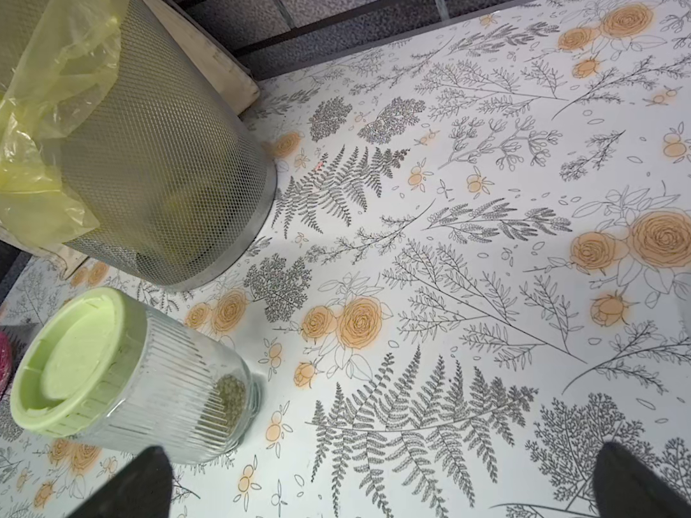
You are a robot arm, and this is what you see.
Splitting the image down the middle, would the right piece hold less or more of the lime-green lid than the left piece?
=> Less.
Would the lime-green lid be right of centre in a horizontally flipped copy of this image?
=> Yes.
